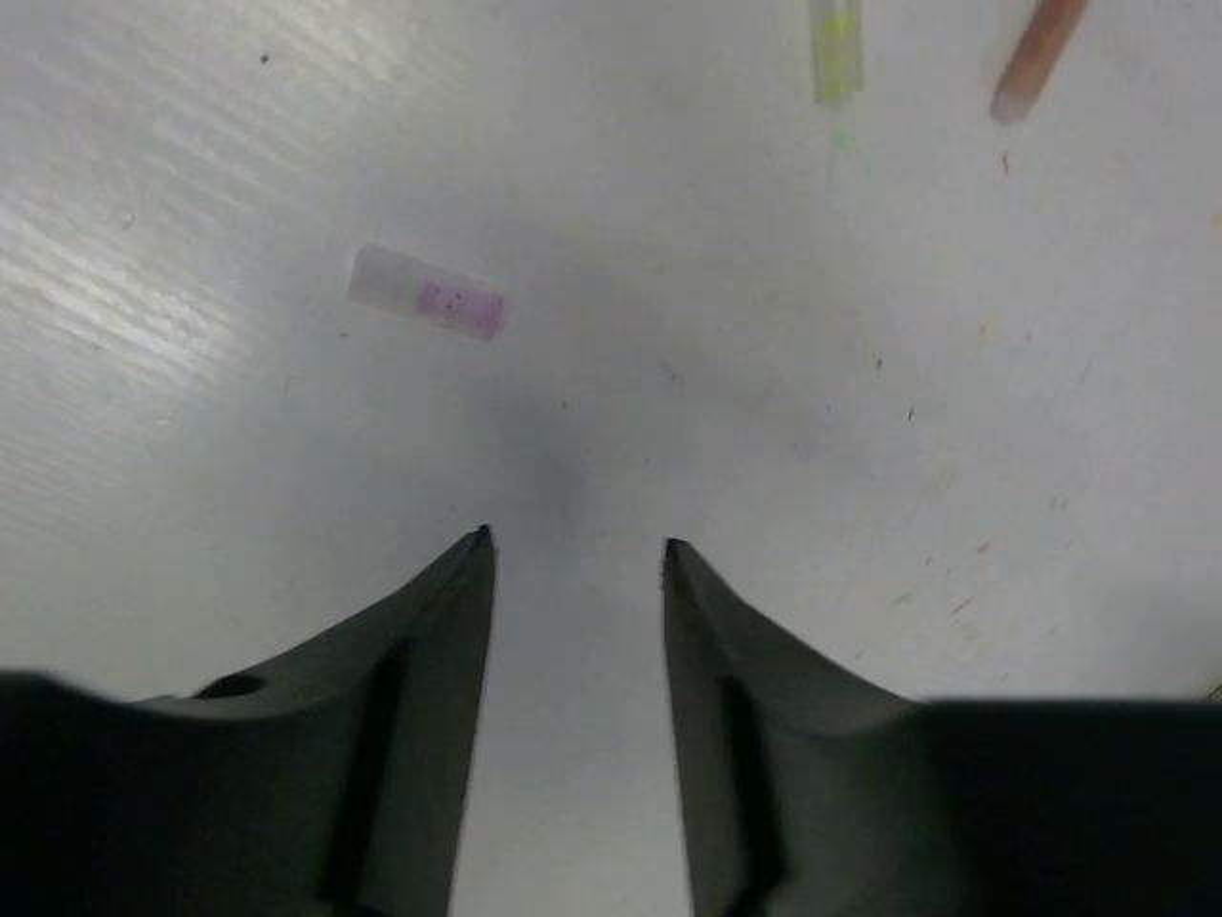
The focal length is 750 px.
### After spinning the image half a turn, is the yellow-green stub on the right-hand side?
no

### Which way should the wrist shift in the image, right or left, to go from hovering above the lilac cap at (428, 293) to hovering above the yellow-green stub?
right

